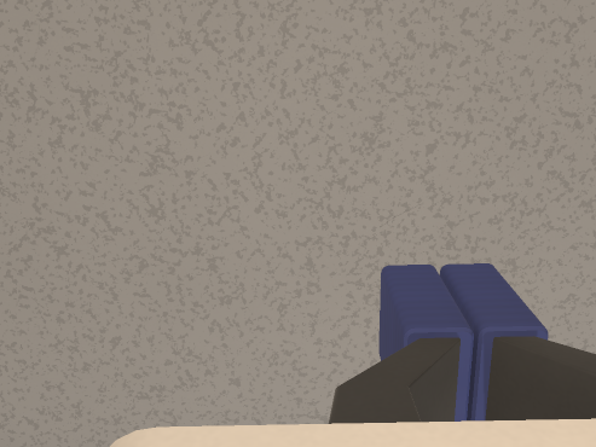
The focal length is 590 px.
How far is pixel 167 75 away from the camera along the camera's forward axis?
0.212m

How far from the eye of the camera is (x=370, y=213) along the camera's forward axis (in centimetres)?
22.9

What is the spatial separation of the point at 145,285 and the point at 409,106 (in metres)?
0.124

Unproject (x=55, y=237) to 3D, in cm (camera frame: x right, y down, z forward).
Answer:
(-9.4, 0.5, 23.0)

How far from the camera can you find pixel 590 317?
0.244m

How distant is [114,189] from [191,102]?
0.147ft

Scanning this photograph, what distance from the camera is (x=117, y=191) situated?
0.225 metres

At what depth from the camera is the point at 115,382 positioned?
0.820ft

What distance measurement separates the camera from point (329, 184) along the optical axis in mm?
225

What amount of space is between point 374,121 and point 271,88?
0.130 ft

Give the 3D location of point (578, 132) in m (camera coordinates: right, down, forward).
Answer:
(0.105, -0.034, 0.221)

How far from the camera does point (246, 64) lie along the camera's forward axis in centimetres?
21.1

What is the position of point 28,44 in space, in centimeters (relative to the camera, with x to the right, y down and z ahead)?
(-9.5, -6.3, 20.8)

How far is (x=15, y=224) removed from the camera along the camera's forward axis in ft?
0.748

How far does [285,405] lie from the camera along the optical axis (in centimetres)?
25.5
